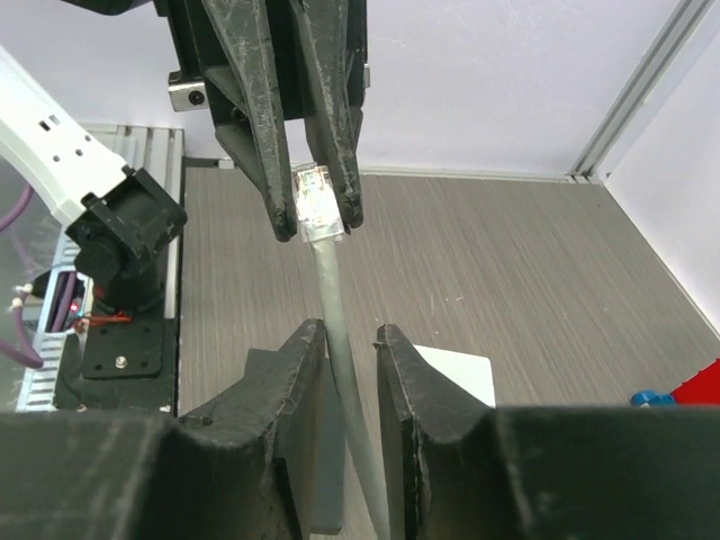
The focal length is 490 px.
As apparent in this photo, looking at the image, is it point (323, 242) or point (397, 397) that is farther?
point (323, 242)

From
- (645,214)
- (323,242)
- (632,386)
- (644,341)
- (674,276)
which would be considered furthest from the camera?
(645,214)

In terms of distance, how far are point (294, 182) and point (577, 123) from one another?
0.847 metres

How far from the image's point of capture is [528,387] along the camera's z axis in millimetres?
547

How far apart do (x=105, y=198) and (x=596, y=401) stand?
0.547 meters

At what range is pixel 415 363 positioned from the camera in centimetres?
10.4

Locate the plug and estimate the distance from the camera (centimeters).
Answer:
(315, 203), 13.4 centimeters

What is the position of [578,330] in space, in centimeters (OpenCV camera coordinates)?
(28.1, 7.7, 62.2)

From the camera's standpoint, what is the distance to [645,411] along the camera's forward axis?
0.035m

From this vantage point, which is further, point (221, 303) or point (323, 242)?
point (221, 303)

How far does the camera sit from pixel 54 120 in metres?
0.390

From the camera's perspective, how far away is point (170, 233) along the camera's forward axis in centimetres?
44.5

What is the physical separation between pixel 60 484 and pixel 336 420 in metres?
0.442

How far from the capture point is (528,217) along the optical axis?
759 mm

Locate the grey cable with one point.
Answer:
(335,282)

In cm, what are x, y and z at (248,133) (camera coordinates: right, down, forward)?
(-4.2, -5.1, 18.3)

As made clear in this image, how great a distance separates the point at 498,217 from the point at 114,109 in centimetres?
57.8

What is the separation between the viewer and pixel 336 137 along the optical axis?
0.445ft

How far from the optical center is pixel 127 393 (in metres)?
0.447
